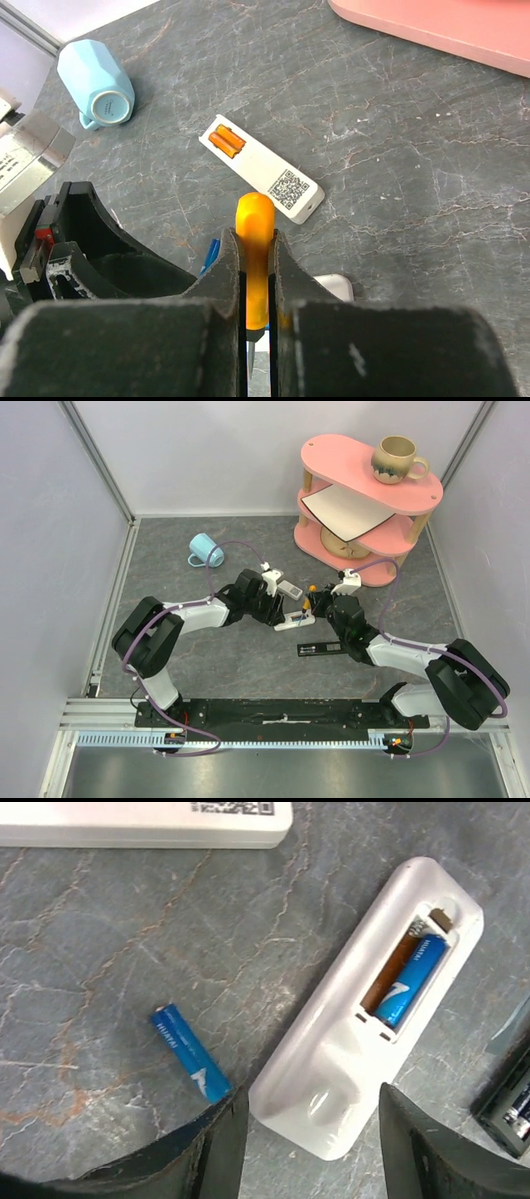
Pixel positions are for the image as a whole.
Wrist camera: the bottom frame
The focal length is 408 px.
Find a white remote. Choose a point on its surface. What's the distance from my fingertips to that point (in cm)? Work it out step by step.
Where the fingertips would meet: pixel (312, 1097), depth ≈ 14.9 cm
White remote: pixel (337, 1074), depth ≈ 16.8 cm
Ahead = object depth - fingertip depth = 16.8 - 14.9 = 1.9 cm
Right of the fingertips ≈ 1.0 cm
Down from the fingertips ≈ -0.7 cm
Distance = √(ahead² + right² + down²) = √(1.9² + 1.0² + (-0.7)²) = 2.3 cm
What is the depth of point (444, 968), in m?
0.17
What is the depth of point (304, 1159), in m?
0.18
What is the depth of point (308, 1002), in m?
0.17
